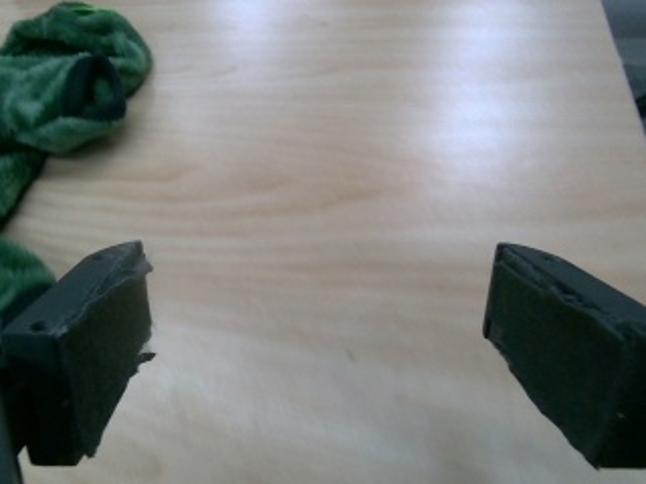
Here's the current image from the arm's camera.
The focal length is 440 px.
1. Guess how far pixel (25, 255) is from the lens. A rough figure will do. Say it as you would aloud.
eighteen centimetres
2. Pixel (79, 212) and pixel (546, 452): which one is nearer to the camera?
pixel (546, 452)
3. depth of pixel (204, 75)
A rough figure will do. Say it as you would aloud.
twenty-eight centimetres
